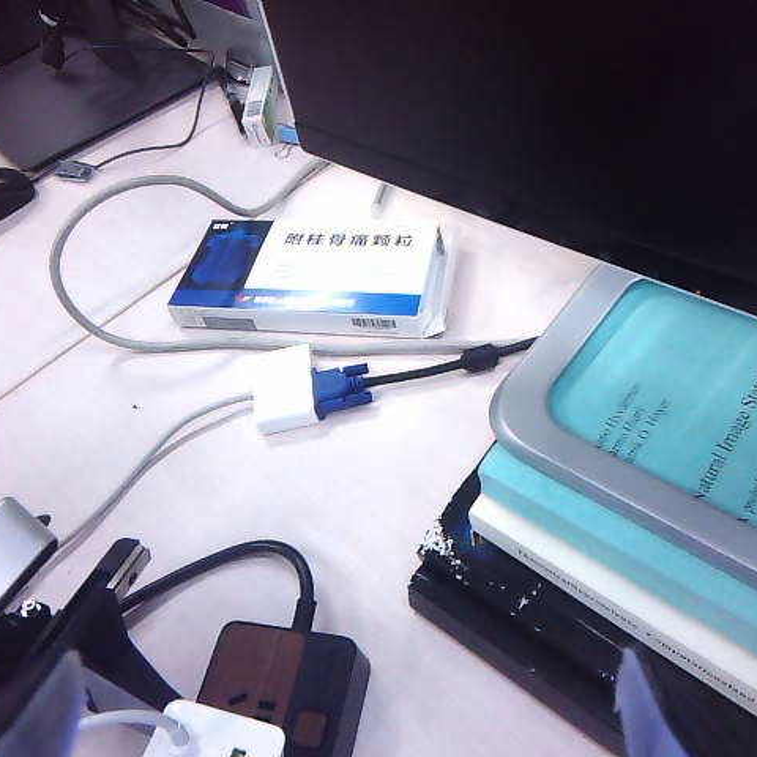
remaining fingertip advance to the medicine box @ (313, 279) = 421 mm
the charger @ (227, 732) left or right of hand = Left
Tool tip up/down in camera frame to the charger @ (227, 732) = Down
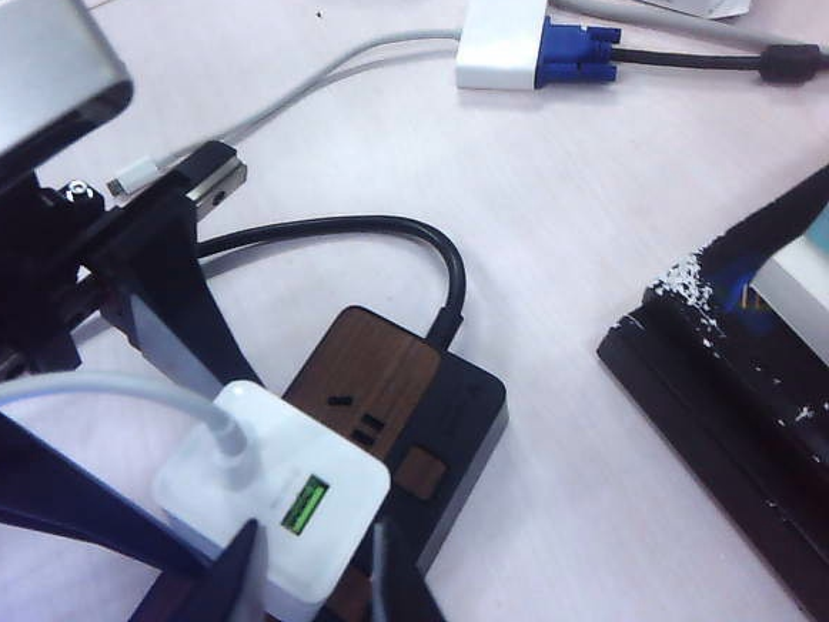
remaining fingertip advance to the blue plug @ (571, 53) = 264 mm
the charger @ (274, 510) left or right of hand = Left
